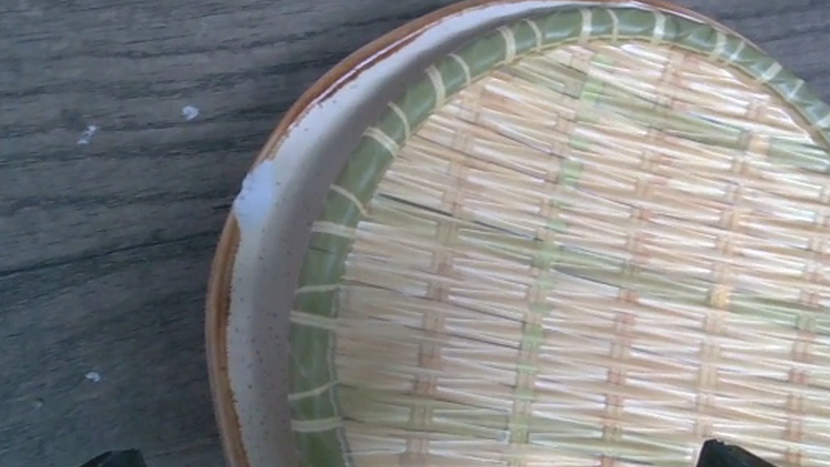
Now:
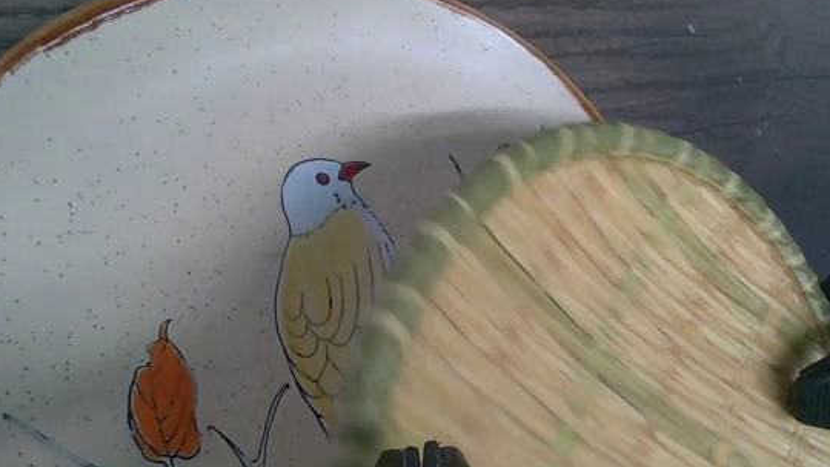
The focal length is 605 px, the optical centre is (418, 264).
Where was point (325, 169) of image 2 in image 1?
hidden
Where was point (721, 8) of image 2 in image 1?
out of view
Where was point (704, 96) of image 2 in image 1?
out of view
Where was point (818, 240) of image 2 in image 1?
out of view
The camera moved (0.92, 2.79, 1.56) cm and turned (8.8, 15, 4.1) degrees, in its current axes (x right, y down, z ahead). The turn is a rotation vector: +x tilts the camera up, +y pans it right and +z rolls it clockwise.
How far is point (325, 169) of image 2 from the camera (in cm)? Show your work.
Same point in image 1: hidden, so can't triangulate
Estimated depth ≈ 15.9 cm
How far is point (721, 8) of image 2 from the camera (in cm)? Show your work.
Same point in image 1: out of view, so can't triangulate
Estimated depth ≈ 29.4 cm
